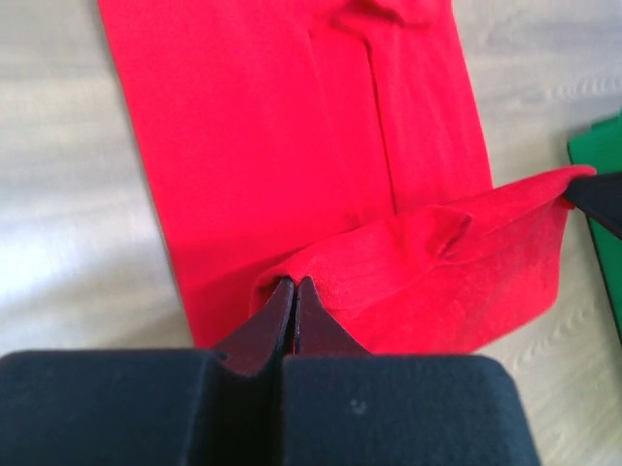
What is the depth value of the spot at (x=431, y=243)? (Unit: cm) 19.7cm
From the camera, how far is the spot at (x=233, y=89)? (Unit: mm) 204mm
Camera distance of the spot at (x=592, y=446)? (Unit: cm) 34.2cm
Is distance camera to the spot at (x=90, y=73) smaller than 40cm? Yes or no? yes
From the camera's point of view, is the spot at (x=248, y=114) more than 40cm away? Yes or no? no
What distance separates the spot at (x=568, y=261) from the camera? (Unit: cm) 35.6cm
